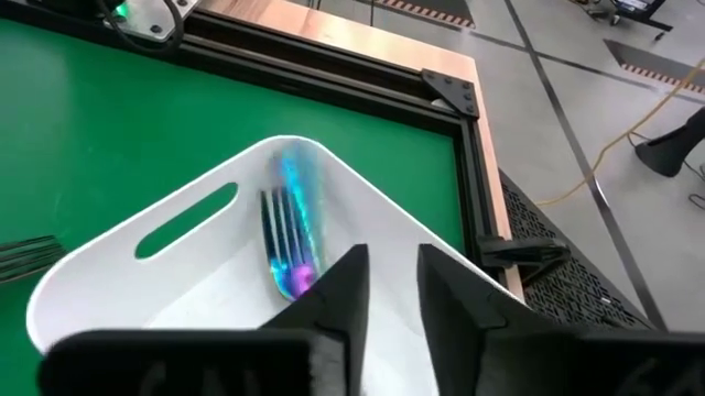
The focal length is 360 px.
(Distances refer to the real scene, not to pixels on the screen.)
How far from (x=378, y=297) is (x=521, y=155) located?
1834 mm

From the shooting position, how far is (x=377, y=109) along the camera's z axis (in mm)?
344

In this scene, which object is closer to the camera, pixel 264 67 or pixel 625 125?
pixel 264 67

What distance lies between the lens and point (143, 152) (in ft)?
0.855

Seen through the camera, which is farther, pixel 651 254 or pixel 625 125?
pixel 625 125

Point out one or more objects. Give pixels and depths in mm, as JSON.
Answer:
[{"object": "blue iridescent fork", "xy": [289, 237], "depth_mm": 202}]

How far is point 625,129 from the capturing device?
2.261 metres

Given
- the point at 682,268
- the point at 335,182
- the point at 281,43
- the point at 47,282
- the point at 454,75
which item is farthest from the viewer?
the point at 682,268

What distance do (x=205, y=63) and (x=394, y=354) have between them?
0.959 ft

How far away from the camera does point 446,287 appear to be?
79mm

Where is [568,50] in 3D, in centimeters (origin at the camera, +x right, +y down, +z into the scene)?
(168.6, -119.3, 280.1)

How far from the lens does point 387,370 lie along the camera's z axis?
19.8 centimetres

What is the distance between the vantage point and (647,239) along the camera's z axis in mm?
1684

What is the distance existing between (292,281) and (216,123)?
16.8 centimetres

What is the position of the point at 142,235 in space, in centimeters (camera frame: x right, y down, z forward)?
(-8.9, 1.5, 14.6)

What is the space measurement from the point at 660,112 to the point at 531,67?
970 millimetres

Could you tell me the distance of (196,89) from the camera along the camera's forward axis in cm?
31.3

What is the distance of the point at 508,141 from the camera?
6.138 feet
